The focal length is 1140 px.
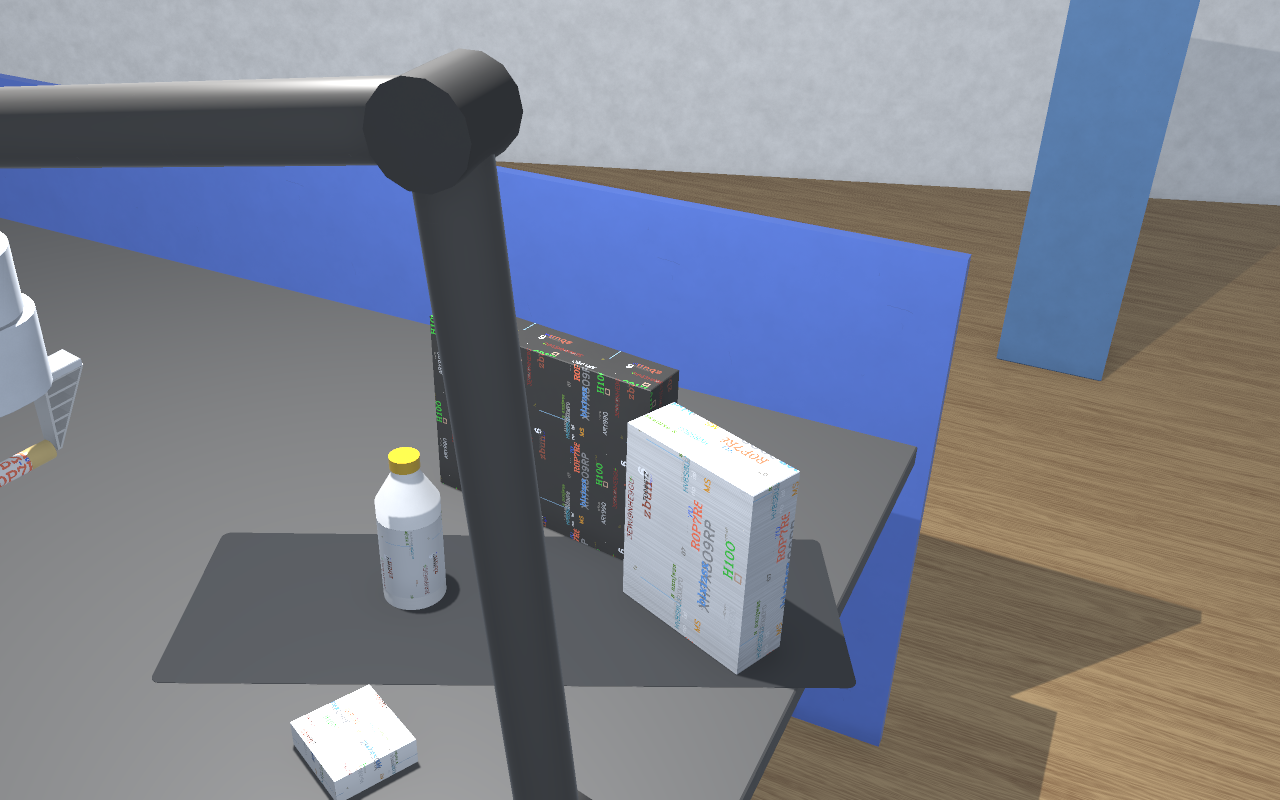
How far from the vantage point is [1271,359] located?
10.066 feet

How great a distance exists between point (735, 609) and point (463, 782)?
0.29m

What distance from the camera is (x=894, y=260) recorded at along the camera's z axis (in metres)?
1.45

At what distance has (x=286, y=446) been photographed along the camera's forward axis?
4.661 feet

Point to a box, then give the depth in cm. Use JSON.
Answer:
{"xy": [354, 743], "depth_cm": 96.6}

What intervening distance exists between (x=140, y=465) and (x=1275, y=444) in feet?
8.08

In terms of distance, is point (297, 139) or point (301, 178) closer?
point (297, 139)

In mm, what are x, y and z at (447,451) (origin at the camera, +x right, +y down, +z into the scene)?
(-224, 60, 1329)

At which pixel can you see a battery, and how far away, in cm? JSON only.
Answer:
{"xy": [26, 461], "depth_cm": 76.2}

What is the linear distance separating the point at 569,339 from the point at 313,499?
0.37 metres

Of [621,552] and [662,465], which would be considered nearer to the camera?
[662,465]

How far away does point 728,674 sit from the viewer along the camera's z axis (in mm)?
1091

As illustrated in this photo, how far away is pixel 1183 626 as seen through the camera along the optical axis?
209.9 cm

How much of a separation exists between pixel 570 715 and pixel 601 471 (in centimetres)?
26.8

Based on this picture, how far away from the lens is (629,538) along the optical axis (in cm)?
115.2

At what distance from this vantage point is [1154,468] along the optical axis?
8.435 ft

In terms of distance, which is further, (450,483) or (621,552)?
(450,483)

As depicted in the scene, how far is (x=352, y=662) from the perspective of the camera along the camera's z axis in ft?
3.58

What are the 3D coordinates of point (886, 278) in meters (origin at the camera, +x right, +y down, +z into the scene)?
(0.316, -0.156, 1.467)
